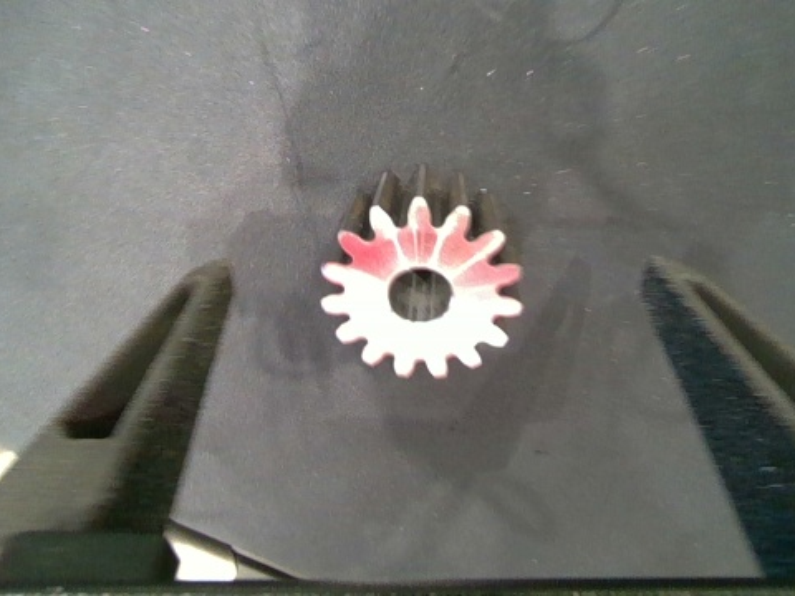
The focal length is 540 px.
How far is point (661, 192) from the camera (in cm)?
14.5
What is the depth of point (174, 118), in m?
0.145
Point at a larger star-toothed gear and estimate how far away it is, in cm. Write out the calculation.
Pixel: (416, 247)
Endpoints: (343, 287), (502, 287)
Span in pixels = 502 - 343 = 159 px
Actual span ≈ 3.9 cm
Depth = focal length × actual span / span in pixels = 540 × 3.9 / 159 = 13.2 cm
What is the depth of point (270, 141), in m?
0.147
